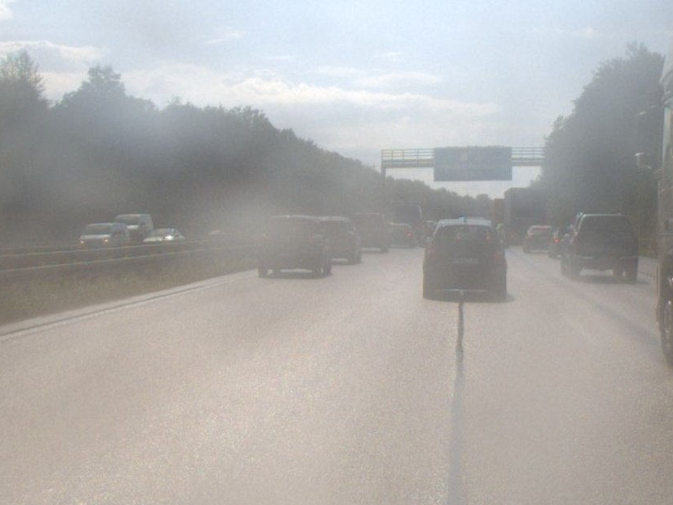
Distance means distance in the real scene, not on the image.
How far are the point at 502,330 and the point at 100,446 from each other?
10.7 meters

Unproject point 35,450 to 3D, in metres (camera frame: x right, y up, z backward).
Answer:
(-2.00, -1.26, -9.01)

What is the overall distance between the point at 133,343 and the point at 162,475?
8.57 m

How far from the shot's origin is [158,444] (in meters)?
9.16

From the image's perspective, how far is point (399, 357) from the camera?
15.0 metres

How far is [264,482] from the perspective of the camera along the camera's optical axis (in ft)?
26.2

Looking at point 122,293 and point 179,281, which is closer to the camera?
point 122,293

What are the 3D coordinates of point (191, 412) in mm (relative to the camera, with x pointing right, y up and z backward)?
(-1151, -1226, -10679)

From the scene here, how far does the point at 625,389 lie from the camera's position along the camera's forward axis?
475 inches

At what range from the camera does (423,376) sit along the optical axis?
42.4 ft

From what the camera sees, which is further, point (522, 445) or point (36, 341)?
point (36, 341)

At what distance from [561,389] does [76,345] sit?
22.8 feet

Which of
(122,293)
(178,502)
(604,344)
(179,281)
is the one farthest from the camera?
(179,281)

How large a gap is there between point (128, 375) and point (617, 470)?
6.21 metres

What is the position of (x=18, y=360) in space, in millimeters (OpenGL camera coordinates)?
(-3371, -1096, -14343)

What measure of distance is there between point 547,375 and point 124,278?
57.1ft

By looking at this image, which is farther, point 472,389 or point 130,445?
point 472,389

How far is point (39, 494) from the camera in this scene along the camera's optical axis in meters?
7.52

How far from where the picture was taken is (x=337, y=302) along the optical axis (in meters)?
25.5

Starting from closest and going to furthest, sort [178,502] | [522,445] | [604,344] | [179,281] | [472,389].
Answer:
[178,502] → [522,445] → [472,389] → [604,344] → [179,281]

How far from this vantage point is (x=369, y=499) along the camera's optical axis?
7330 mm

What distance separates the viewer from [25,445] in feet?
29.8

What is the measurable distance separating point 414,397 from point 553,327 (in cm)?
836
